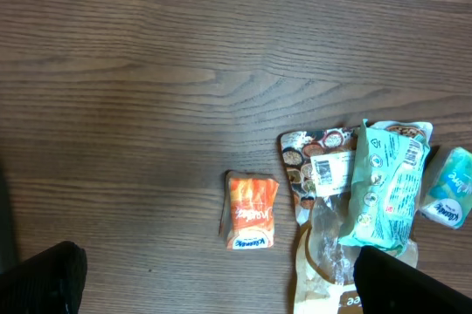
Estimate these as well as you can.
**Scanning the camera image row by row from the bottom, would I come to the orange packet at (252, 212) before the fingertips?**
no

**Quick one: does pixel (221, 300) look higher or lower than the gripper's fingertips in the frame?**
lower

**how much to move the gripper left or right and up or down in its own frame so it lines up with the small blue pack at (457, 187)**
0.238 m right / 0.077 m down

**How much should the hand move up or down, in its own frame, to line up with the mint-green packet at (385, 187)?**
0.065 m down

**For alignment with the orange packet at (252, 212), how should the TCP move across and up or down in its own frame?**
0.034 m right / 0.096 m down

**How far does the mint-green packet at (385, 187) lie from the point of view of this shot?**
roughly 0.256 m

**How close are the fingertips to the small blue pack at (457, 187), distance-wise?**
roughly 0.301 m

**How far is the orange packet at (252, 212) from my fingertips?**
roughly 0.183 m

